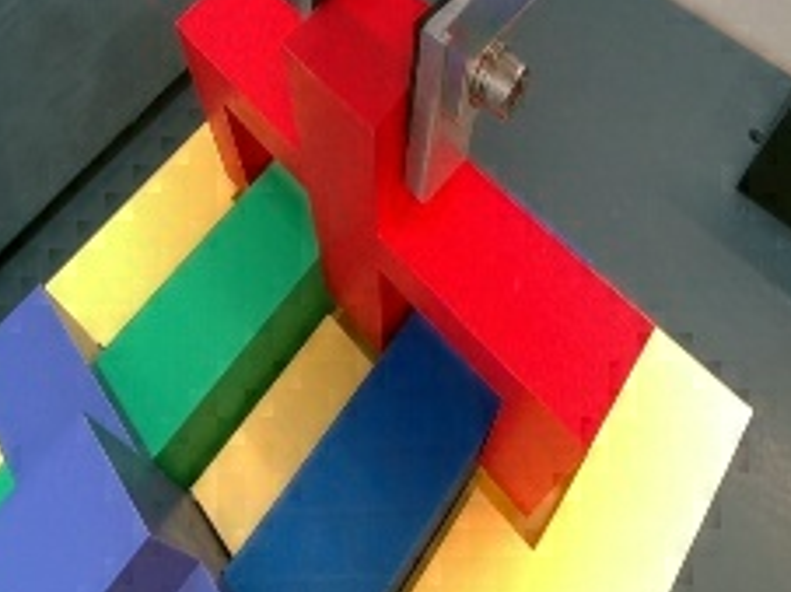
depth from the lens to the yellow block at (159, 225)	24.1 centimetres.
